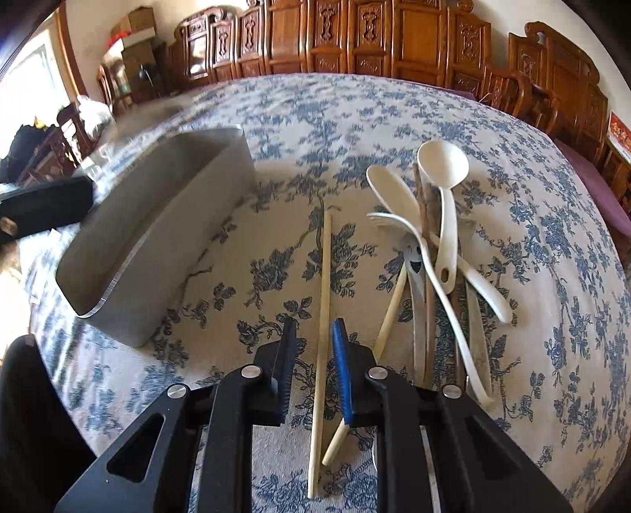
How far away from the viewer does the surface at (x=202, y=391) sit (centimeters)?
7.0 centimetres
I'd like to know the distance between the surface at (x=278, y=188) and the surface at (x=305, y=294). [centimeters]
11.4 centimetres
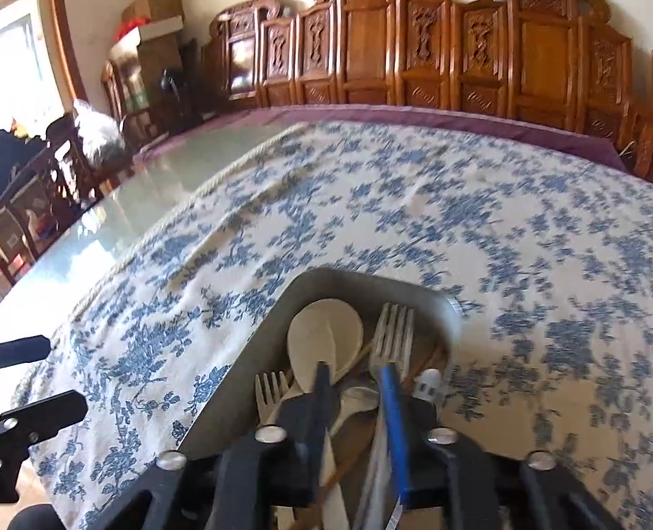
How far away from the viewer does the surface at (x=537, y=436) sit (centimeters)?
16.1 centimetres
I'd like to know the distance between the surface at (x=230, y=52) and the surface at (x=537, y=436). [centimeters]
197.0 centimetres
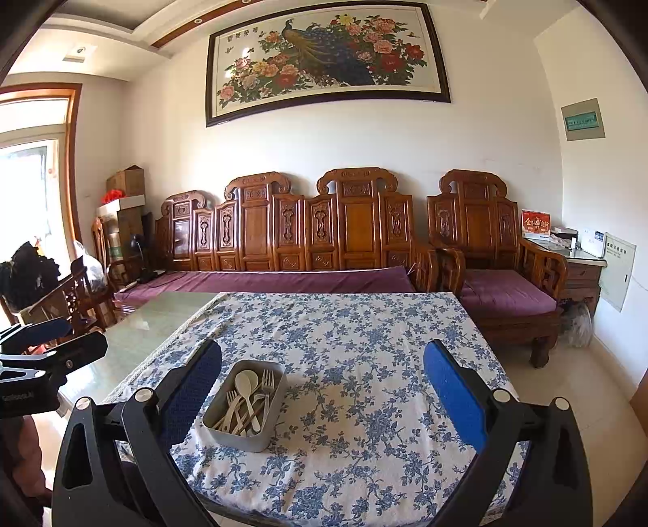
How far away from the viewer does the surface at (x=337, y=301) sit (centimeters)?
91.9 centimetres
I'd like to know the distance between the surface at (x=181, y=330) and the surface at (x=259, y=388). [centimeters]
44.1 centimetres
